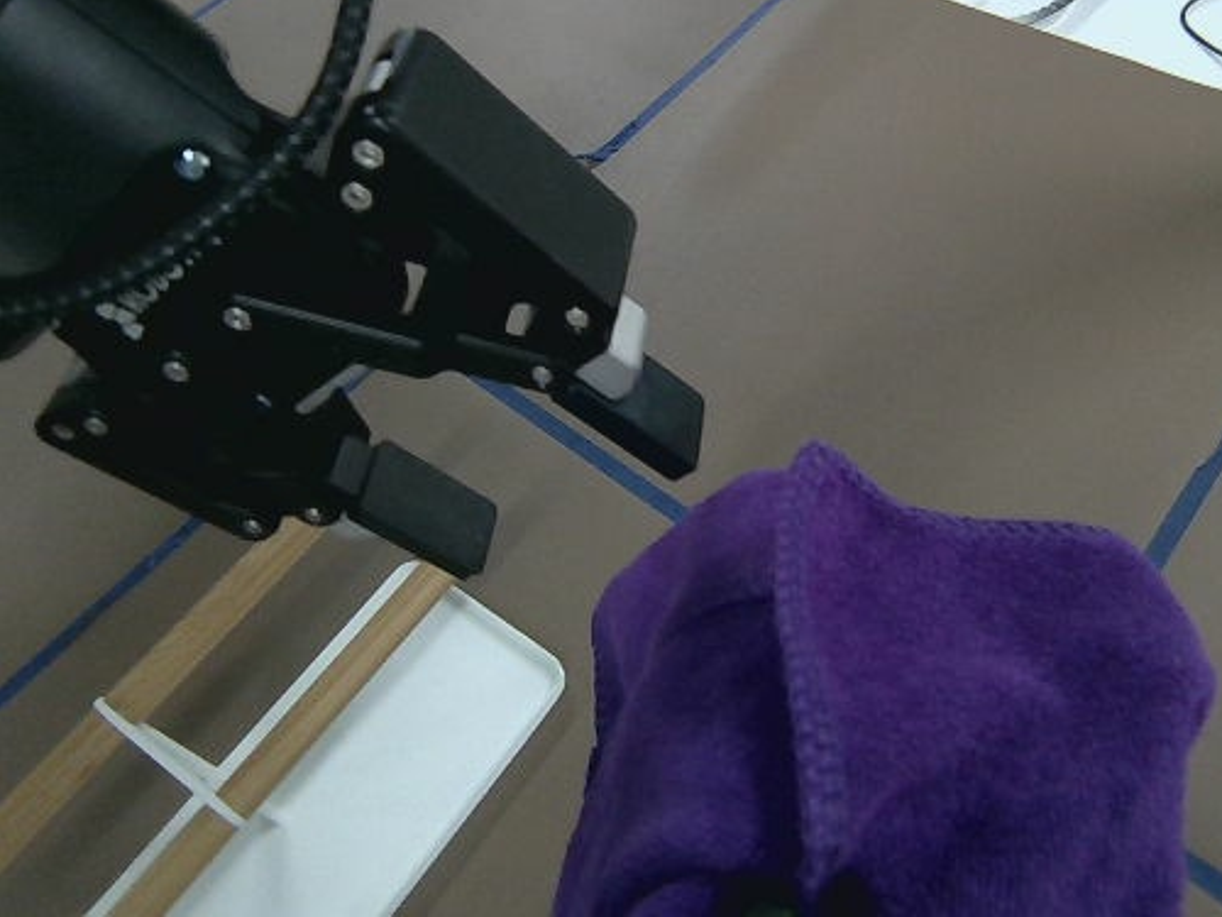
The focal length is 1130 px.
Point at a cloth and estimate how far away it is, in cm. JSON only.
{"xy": [878, 707], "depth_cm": 16.7}
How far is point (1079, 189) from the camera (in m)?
0.642
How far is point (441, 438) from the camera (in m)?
0.606
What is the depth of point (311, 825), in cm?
48.8
